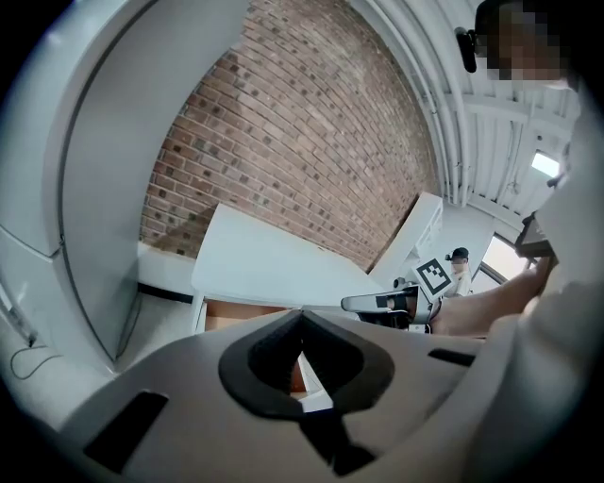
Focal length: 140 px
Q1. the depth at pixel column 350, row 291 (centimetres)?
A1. Maybe 62.6 cm.

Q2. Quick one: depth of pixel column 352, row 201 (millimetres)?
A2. Close to 1086 mm.

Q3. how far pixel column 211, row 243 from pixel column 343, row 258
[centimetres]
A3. ~111.7 cm

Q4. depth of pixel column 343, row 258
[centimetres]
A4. The depth is 126.6 cm.

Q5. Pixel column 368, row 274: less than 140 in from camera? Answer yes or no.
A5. Yes

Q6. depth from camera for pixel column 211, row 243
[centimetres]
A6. 34.9 cm from the camera.

